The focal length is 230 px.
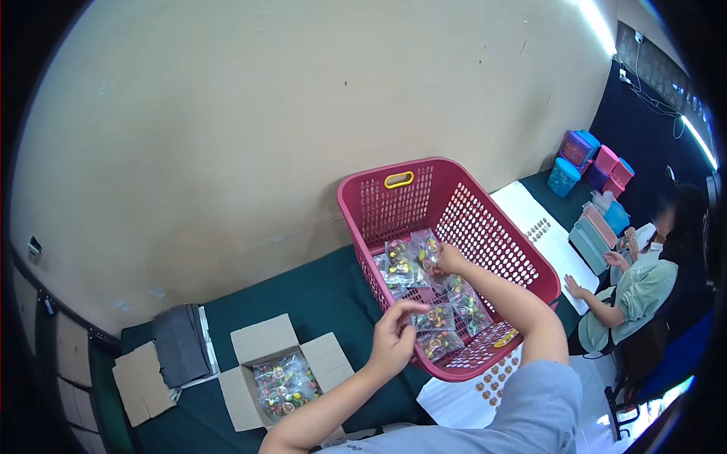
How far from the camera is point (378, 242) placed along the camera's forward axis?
2.729 feet

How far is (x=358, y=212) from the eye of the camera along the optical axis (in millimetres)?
688

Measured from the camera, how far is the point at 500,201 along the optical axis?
1075 millimetres

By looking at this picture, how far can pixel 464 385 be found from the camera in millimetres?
537

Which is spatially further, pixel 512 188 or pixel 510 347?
pixel 512 188

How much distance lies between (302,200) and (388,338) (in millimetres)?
483

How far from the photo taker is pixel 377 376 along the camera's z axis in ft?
0.949

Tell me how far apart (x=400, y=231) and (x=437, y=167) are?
271 mm

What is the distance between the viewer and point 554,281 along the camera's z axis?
42.9 centimetres

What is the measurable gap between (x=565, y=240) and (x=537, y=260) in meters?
0.739

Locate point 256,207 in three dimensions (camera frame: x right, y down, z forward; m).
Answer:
(-0.313, -0.064, 0.600)

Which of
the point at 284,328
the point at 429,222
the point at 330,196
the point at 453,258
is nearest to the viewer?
the point at 453,258

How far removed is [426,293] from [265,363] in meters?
0.559

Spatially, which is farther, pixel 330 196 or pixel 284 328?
pixel 330 196

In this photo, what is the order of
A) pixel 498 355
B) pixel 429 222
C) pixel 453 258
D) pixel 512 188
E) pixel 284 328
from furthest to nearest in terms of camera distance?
pixel 512 188 → pixel 429 222 → pixel 284 328 → pixel 453 258 → pixel 498 355

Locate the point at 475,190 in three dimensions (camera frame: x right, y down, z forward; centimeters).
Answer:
(33.4, -12.3, 65.8)

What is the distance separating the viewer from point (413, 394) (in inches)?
20.98

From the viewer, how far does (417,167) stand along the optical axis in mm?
698

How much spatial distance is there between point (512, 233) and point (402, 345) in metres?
0.474

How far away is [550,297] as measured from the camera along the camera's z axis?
1.376 feet

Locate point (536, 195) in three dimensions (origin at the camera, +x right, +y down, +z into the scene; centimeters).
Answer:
(102.2, -21.2, 112.2)

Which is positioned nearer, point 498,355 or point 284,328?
point 498,355

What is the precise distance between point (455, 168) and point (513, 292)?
457 millimetres
